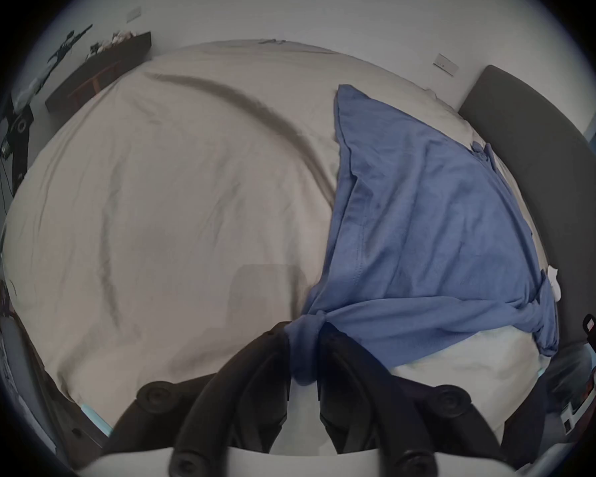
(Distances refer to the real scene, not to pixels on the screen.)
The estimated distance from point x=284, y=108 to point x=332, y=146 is 10 cm.
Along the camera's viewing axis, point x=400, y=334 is 16 cm out.
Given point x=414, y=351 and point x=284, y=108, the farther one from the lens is point x=284, y=108.
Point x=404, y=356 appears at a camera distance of 16 cm.
